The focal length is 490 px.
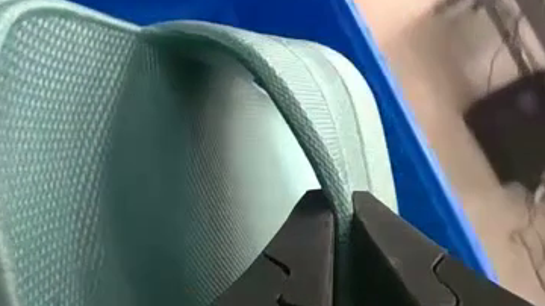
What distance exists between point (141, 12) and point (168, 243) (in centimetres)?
49.4

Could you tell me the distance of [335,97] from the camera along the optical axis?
0.374ft

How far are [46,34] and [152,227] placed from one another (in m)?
0.054

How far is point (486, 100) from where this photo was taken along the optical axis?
102.11 inches

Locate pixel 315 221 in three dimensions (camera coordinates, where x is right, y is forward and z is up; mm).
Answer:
(8, 88, -12)

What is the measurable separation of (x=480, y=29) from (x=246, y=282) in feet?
10.938

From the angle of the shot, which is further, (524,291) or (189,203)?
(524,291)

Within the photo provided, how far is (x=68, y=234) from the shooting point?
0.378 feet

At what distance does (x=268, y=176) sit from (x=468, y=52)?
3.222 metres

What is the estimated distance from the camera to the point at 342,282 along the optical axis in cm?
9.5

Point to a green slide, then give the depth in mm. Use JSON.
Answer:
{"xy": [109, 131], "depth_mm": 126}

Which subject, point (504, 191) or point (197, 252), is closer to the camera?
point (197, 252)

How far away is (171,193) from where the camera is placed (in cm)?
13.7

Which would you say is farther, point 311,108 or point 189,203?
point 189,203

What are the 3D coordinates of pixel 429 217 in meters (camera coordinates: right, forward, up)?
(0.145, 0.449, -0.059)

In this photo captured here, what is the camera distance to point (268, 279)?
0.068 meters

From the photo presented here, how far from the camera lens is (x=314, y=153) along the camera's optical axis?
0.097m

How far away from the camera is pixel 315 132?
98 mm
